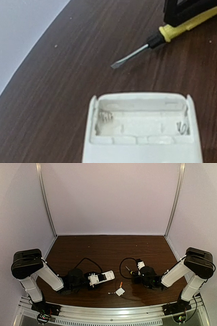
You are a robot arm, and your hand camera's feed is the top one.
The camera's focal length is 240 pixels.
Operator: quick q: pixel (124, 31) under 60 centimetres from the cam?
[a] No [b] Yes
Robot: b
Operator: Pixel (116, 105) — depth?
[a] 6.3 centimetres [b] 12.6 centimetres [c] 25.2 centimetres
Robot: b
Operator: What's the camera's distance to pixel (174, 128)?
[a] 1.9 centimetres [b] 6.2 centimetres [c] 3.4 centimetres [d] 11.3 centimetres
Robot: d
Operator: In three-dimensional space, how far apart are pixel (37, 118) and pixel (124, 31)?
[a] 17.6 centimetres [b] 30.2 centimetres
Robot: a
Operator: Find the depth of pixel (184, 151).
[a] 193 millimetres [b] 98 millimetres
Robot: b
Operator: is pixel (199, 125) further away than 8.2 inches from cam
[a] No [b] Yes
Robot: a
